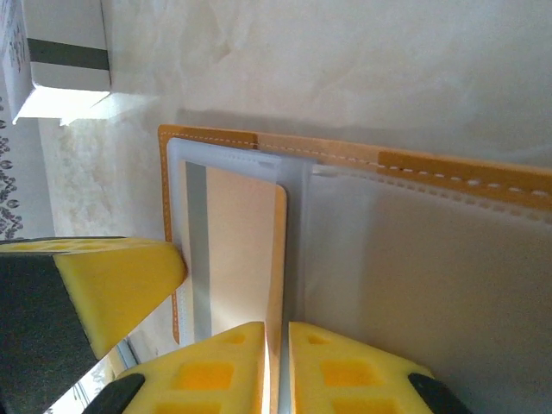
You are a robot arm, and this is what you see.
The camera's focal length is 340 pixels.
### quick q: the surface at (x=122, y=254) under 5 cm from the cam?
No

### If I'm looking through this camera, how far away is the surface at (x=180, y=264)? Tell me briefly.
The depth of the surface at (x=180, y=264) is 14.1 cm.

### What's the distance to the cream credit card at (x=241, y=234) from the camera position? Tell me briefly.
From the lens, the cream credit card at (x=241, y=234) is about 11.0 cm away.

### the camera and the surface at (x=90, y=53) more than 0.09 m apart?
Yes

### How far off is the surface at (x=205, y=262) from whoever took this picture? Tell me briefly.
The surface at (x=205, y=262) has a depth from the camera of 13.0 cm.

